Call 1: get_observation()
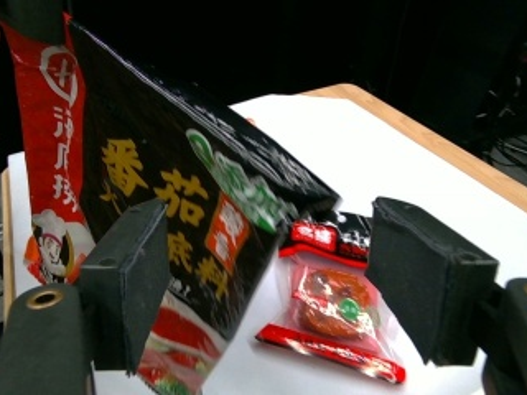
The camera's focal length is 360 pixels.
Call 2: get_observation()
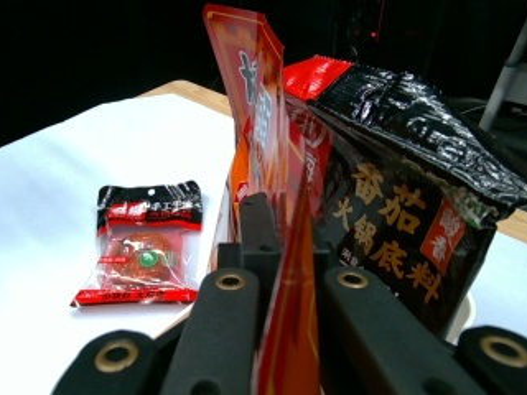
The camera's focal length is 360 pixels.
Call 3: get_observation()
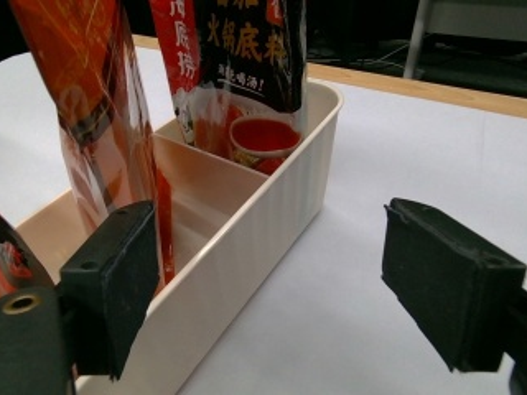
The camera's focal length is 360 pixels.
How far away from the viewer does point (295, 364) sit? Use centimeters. Roughly 20.0 centimetres.
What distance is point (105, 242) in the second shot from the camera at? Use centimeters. It's roughly 34.7 centimetres from the lens.
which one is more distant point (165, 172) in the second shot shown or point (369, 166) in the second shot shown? The farther one is point (165, 172) in the second shot shown.
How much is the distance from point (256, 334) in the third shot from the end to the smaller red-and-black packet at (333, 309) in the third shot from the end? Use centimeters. Looks like 6.4 centimetres.
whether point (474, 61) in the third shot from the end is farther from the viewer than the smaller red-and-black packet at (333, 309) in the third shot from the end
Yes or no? Yes.
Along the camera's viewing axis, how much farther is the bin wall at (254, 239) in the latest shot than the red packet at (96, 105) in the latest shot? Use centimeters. My estimate is 9.5 centimetres.
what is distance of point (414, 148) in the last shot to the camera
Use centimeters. 32.7 centimetres from the camera.
